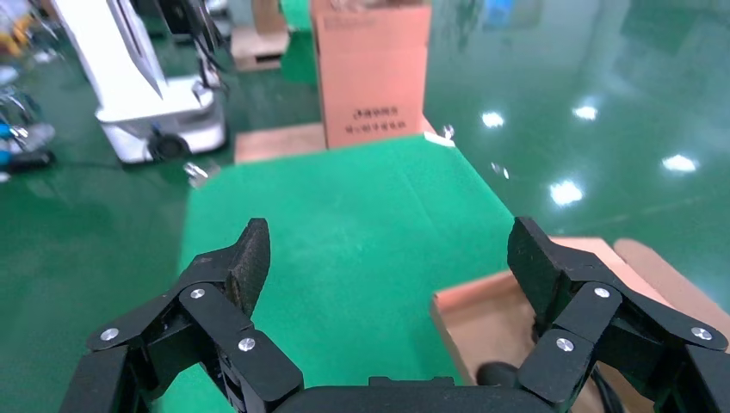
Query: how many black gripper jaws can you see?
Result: there are two black gripper jaws.
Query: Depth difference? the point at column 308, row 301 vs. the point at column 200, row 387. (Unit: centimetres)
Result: 9.7
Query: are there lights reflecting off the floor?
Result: yes, on the right side.
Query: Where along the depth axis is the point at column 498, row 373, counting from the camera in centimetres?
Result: 44.6
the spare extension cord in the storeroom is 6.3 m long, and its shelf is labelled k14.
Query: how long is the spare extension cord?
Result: the spare extension cord is 6.3 m long.
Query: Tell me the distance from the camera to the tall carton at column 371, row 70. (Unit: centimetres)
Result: 134.5
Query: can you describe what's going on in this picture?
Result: a black gripper is held over a bright green surface, with an open cardboard box at the lower right holding something dark. behind it there's an upright carton with dark printing and a white piece of equipment on the left. the background is a bit blurry.
